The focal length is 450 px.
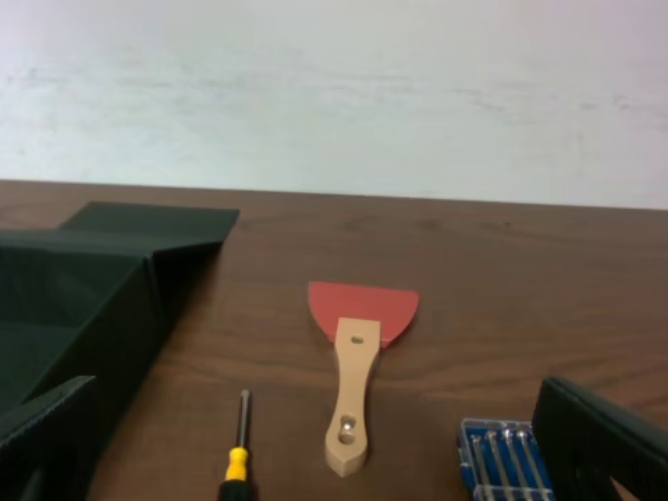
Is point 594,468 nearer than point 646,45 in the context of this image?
Yes

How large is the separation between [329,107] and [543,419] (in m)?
0.482

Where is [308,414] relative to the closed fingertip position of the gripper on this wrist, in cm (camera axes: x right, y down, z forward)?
(-1.3, 7.4, 20.3)

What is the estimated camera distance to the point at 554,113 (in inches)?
20.59

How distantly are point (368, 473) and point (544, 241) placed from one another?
0.363m

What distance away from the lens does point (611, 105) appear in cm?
51.7

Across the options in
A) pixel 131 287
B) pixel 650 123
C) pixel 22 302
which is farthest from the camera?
pixel 650 123

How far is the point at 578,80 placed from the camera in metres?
0.503

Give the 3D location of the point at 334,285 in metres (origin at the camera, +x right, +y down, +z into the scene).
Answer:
(0.000, 0.032, 0.405)

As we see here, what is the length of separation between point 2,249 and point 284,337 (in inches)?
8.61

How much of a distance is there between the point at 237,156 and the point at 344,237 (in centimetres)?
18.0

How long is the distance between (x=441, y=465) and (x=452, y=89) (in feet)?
1.310

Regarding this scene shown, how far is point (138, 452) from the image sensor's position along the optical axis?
10.47 inches

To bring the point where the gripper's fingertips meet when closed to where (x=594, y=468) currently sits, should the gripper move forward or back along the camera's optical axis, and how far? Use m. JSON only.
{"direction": "back", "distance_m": 0.018}

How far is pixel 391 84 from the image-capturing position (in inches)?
20.14

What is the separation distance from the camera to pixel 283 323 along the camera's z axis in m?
0.375

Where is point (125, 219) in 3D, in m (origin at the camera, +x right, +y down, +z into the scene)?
(-0.242, -0.036, 0.513)

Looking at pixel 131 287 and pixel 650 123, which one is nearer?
pixel 131 287

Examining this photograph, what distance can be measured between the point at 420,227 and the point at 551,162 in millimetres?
182

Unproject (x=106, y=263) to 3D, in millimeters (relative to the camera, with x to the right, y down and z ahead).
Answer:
(-164, 10, 318)

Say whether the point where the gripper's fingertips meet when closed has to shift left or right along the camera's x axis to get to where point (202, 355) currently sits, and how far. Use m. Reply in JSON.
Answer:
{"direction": "left", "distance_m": 0.096}

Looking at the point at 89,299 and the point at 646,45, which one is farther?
the point at 646,45

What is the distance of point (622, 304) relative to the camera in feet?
1.378

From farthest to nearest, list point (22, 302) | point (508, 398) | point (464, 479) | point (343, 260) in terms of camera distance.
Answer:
point (343, 260)
point (22, 302)
point (508, 398)
point (464, 479)

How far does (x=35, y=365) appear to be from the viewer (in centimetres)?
31.8

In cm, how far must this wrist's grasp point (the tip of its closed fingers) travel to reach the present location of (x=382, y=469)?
19.8

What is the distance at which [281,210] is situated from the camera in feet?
1.829
